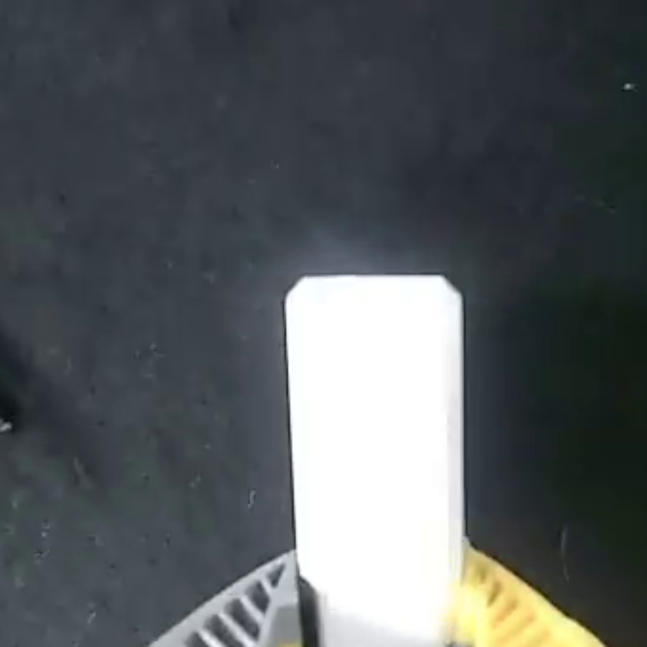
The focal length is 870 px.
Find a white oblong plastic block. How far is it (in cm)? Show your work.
Location: (373, 342)
Edge pixels: (292, 471), (462, 471)
Size in the image = 462 - 292 = 170 px
Real size ~ 2.2 cm
Distance from the camera = focal length * real size / size in the image = 870 * 2.2 / 170 = 11.3 cm
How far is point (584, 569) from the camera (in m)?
0.15
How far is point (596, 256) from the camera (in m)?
0.15
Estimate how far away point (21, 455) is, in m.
0.17
